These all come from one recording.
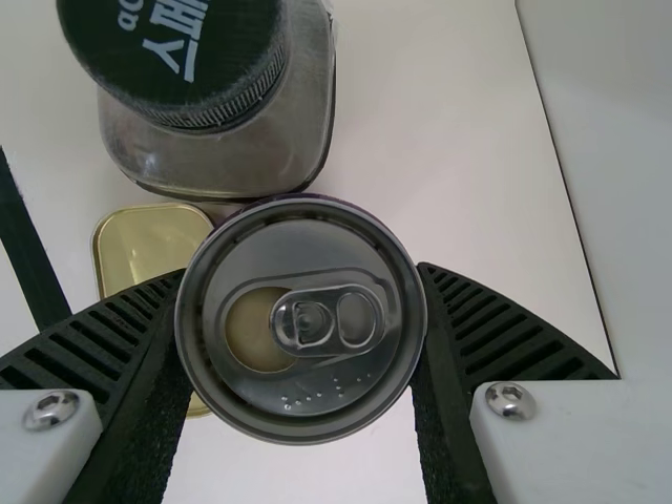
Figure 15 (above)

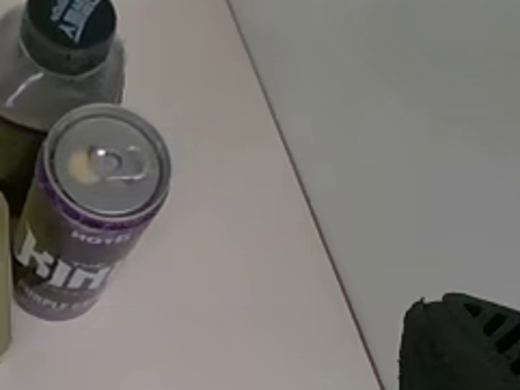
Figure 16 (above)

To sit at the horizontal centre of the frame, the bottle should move right.
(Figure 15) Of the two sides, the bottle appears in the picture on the left.
